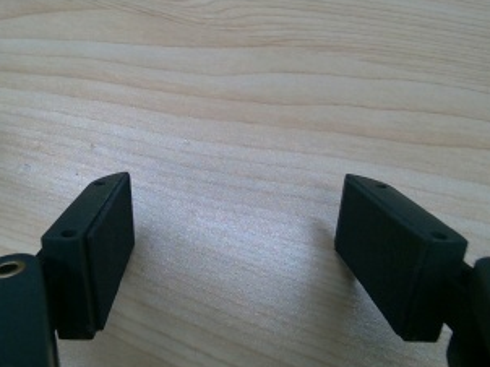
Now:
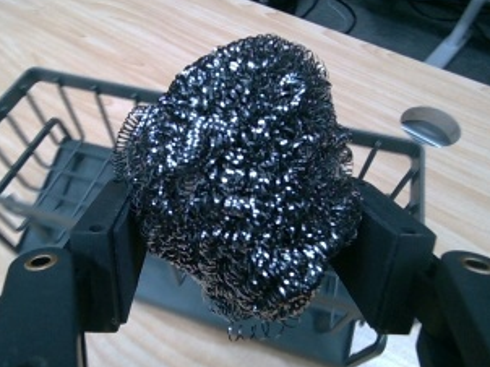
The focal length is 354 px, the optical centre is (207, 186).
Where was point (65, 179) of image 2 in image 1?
out of view
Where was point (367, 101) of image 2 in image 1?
out of view
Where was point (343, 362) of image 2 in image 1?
out of view
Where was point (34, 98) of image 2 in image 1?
out of view
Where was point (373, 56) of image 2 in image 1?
out of view
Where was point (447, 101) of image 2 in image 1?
out of view
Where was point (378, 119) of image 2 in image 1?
out of view
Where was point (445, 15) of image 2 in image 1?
out of view
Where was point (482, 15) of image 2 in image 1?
out of view
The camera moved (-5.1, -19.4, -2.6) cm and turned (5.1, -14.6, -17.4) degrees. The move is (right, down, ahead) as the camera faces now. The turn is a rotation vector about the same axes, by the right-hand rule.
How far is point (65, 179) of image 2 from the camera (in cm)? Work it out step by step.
Same point in image 1: out of view, so can't triangulate
Depth ≈ 25.5 cm
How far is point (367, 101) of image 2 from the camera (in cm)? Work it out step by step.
Same point in image 1: out of view, so can't triangulate
Depth ≈ 33.6 cm
